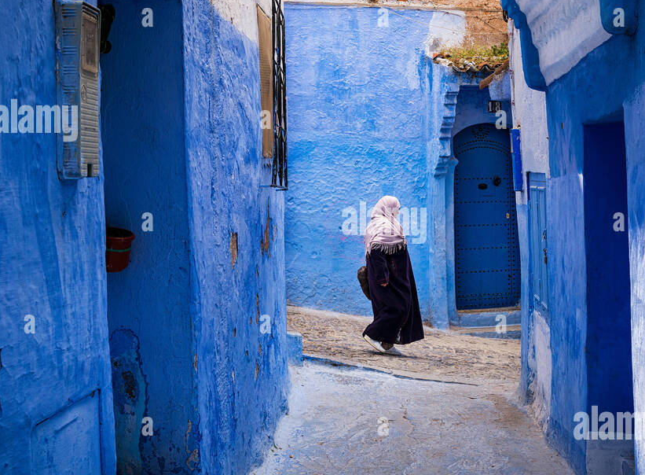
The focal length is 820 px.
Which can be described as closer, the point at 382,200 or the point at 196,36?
the point at 196,36

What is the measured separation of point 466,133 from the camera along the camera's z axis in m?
12.2

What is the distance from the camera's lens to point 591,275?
4.80 m

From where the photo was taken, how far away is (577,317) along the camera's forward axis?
504 centimetres

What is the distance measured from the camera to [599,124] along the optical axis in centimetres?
477

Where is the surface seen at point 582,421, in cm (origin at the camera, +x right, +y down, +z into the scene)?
(158, 112, 486)

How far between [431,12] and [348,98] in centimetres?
177

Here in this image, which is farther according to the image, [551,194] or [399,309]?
[399,309]

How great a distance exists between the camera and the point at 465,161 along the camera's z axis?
12.2 metres

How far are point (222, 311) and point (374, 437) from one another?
199 cm

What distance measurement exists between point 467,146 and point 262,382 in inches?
288

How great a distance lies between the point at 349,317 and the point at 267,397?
5.48 meters

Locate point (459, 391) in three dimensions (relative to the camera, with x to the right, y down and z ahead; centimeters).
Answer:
(133, 148, 778)

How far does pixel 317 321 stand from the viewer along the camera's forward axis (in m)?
10.7

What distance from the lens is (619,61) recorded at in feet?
13.1

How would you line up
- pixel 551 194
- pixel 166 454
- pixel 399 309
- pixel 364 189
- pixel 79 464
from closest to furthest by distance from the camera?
pixel 79 464
pixel 166 454
pixel 551 194
pixel 399 309
pixel 364 189

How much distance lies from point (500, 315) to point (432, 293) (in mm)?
1120

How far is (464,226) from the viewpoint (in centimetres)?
1229

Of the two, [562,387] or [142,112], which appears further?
[562,387]

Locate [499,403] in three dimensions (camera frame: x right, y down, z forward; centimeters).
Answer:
(158, 148, 718)

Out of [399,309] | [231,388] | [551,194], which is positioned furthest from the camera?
[399,309]

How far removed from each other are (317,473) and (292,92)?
7482 millimetres

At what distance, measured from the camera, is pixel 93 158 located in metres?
2.73
